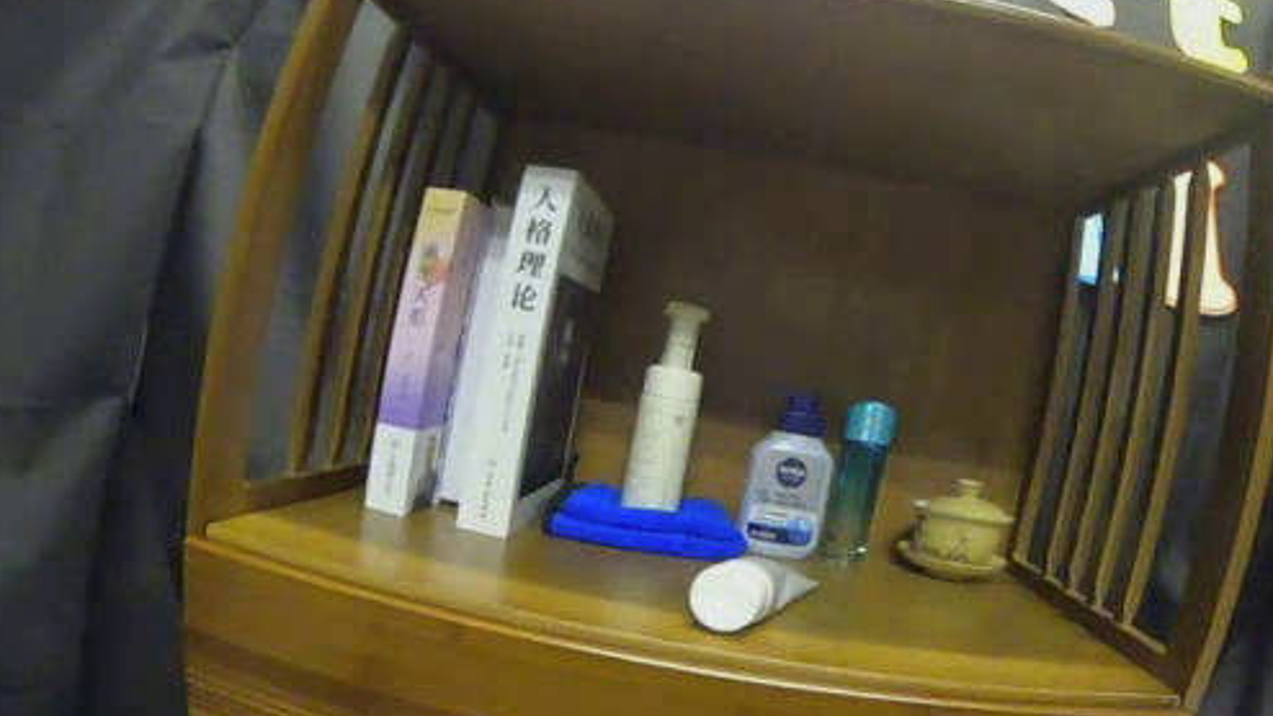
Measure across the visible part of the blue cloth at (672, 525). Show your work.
Physical size ≈ 12.8 cm
Edge pixels: (557, 508), (740, 535)
Size in pixels = sqrt((740 - 557)^2 + (535 - 508)^2) = 185 px
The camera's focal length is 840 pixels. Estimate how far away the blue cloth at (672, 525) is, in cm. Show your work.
Distance = focal length * physical size / size in pixels = 840 * 12.8 / 185 = 58.1 cm
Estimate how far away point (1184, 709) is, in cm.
37.3
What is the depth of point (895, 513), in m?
0.73
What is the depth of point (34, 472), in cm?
67.1
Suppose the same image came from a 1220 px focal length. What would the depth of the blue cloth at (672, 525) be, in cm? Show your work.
Distance = focal length * physical size / size in pixels = 1220 * 12.8 / 185 = 84.4 cm
